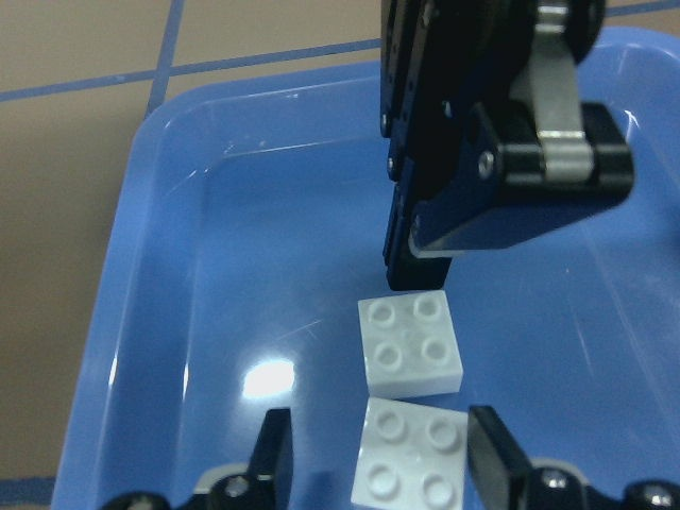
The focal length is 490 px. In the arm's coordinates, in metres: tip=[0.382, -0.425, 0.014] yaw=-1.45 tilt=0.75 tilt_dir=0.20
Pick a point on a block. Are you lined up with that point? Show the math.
Block: at (414, 445)
Spot straight below the gripper: (378, 432)
Offset right in the image ≈ 0.010 m
Offset up in the image ≈ -0.005 m
Image right, in the arm's axes = (cos(yaw), sin(yaw)) = (cos(-1.45), sin(-1.45)) = (0.121, -0.993)
Image up, in the arm's axes = (-sin(yaw), cos(yaw)) = (0.993, 0.121)
Move = offset right · image right + offset up · image up = 0.010 · (0.121, -0.993) + (-0.005) · (0.993, 0.121) = (-0.004, -0.011) m
Goal = tip + move = (0.382, -0.425) + (-0.004, -0.011) = (0.378, -0.436) m
Length of the move = √((-0.004)² + (-0.011)²) = 0.012 m
Lined up (within 0.02 m)? 0.012 < 0.02, so yes
